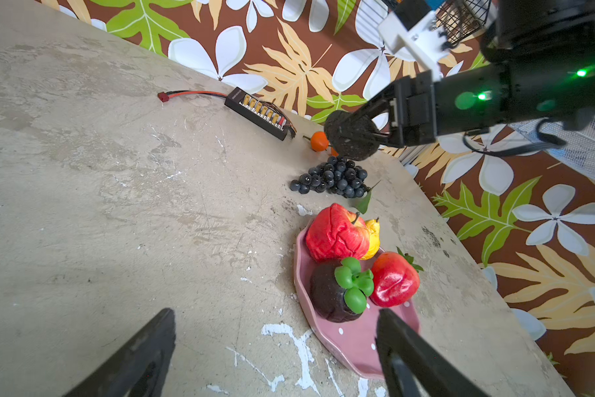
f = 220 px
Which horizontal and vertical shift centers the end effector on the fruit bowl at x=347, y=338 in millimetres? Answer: Right by 79 mm and down by 155 mm
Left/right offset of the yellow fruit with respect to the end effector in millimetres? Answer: Right by 140 mm
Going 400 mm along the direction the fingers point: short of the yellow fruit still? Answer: Nope
